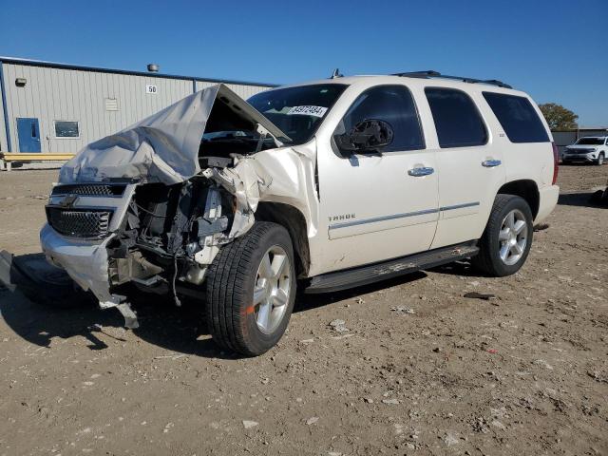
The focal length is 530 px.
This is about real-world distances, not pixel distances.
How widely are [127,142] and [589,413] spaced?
3250 millimetres

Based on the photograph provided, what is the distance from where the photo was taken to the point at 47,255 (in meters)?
3.66

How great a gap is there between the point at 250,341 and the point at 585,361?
230 centimetres

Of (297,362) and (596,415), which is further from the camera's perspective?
(297,362)

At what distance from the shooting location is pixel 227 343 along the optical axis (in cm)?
344

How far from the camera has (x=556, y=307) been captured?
482cm

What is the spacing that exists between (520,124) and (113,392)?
4.83 m

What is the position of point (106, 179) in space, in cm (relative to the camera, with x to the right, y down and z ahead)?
(-129, -32, 349)

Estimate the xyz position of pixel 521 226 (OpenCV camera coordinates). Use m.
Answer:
(2.35, -0.02, 5.78)

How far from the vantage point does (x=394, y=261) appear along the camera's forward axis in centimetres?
463

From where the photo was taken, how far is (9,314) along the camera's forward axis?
444cm

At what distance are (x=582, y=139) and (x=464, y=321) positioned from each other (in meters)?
31.8

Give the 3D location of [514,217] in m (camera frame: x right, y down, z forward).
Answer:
(2.25, -0.12, 5.71)

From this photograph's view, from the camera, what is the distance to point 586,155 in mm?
29266

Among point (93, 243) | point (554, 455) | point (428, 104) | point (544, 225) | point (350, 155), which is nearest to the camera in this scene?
point (554, 455)

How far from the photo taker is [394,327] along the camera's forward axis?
428 centimetres

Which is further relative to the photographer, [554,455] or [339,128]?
[339,128]

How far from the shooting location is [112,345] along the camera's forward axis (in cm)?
388

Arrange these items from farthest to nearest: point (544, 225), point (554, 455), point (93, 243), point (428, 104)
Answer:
point (544, 225)
point (428, 104)
point (93, 243)
point (554, 455)

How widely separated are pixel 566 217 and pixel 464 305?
6.62 metres

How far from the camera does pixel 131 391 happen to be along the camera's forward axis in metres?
3.20

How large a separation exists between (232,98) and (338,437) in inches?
86.8

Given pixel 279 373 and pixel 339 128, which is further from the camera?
pixel 339 128
